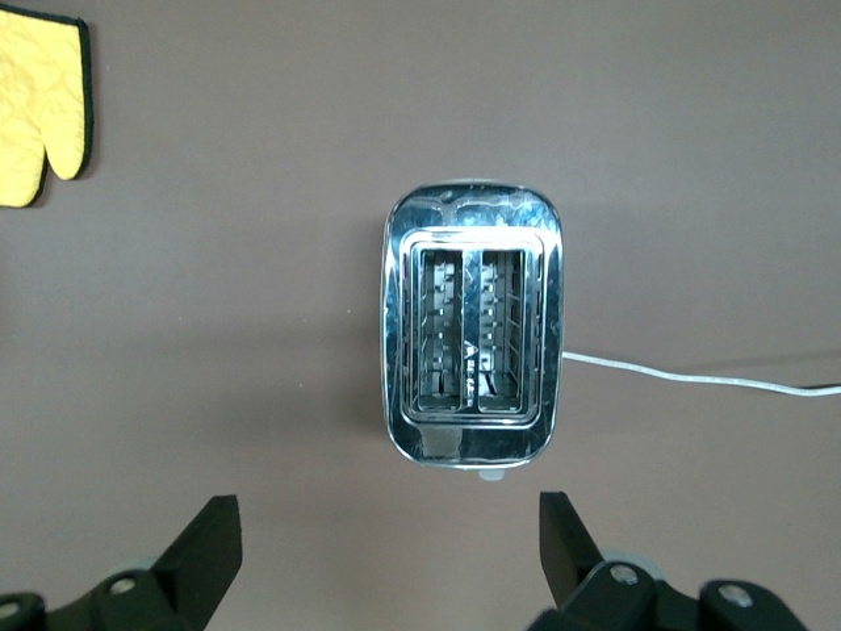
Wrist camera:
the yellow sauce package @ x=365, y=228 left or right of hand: not visible
